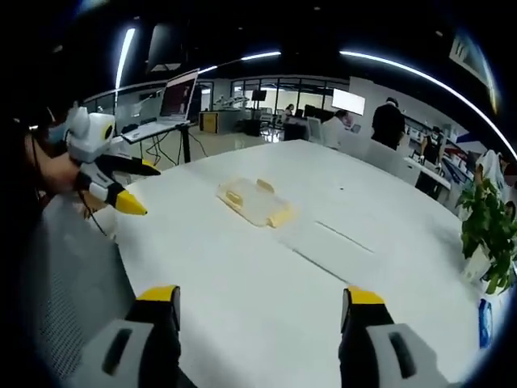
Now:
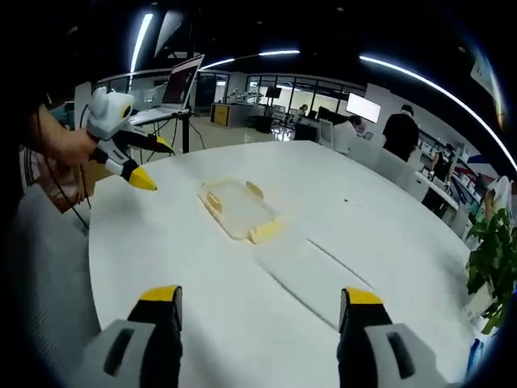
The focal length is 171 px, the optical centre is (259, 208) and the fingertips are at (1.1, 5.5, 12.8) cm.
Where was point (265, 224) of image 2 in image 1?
[280, 212]
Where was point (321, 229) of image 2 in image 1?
[327, 213]
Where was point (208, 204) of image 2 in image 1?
[229, 201]
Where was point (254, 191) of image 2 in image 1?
[265, 187]
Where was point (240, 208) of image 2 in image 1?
[257, 201]
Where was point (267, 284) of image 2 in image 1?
[291, 257]
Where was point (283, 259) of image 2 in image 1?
[301, 237]
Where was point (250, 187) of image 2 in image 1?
[260, 184]
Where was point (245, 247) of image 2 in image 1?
[267, 232]
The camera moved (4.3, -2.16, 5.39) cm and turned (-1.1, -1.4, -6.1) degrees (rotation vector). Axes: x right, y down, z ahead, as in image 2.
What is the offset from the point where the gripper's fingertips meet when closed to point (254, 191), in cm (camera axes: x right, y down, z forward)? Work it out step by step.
Match in image 1: (265, 187)
Lens distortion: small
Without the rotation = (265, 187) rotated by (1.1, 1.4, 6.1) degrees = (272, 185)
Shift in x = 272 - 254 = 18 px
Pixels from centre = 272 - 259 = 13 px
Depth = (focal length · move right - pixels from centre · move ahead) / shift = (171 · 4.3 - 13 · 5.39) / 18 = (735.3 - 70.07) / 18 = 665.23 / 18 = 37.0 cm
Right of the camera ≈ -1.2 cm
Down from the camera ≈ -3.5 cm
From the fingertips = (right, down, depth) - fingertips = (-1.2, -3.5, 37.0) - (1.1, 5.5, 12.8) = (-2.3, -9.0, 24.2) cm
Would closing now pinch that exact spot? no
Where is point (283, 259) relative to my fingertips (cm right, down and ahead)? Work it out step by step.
Match in image 1: (301, 237)
Lens distortion: small
Without the rotation = (301, 237) rotated by (1.1, 1.4, 6.1) degrees = (302, 238)
Shift in y = 238 - 259 = -21 px
Pixels from centre = 238 - 208 = 30 px
Depth = (focal length · move down - pixels from centre · move ahead) / shift = (171 · (-2.16) - 30 · 5.39) / (-21) = (-369.36 - 161.7) / (-21) = -531.06 / (-21) = 25.3 cm
Right of the camera ≈ 3.8 cm
Down from the camera ≈ 7.8 cm
From the fingertips = (right, down, depth) - fingertips = (3.8, 7.8, 25.3) - (1.1, 5.5, 12.8) = (2.7, 2.3, 12.5) cm
Would closing now pinch that exact spot? no
